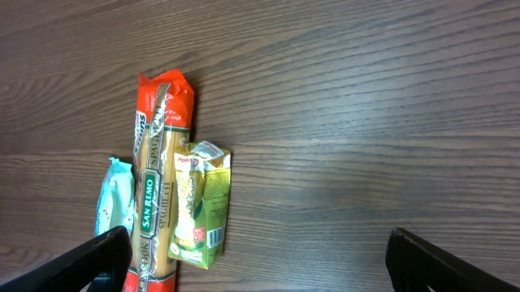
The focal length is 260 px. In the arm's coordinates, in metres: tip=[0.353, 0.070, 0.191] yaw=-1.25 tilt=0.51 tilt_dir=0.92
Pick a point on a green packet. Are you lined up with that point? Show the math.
Green packet: pixel (203, 161)
Where the gripper would land: (314, 174)
Error right in the image ≈ -0.113 m
Error up in the image ≈ 0.014 m
Image right, in the arm's axes = (cos(yaw), sin(yaw)) = (cos(-1.25), sin(-1.25)) = (0.315, -0.949)
Image up, in the arm's axes = (-sin(yaw), cos(yaw)) = (0.949, 0.315)
Move = error right * image right + error up * image up = -0.113 * (0.315, -0.949) + 0.014 * (0.949, 0.315) = (-0.022, 0.112) m
Goal = tip + move = (0.353, 0.070) + (-0.022, 0.112) = (0.331, 0.182) m
Length of the move = sqrt((-0.022)^2 + 0.112^2) = 0.114 m
Lined up (within 0.02 m)? 0.114 >= 0.02, so no
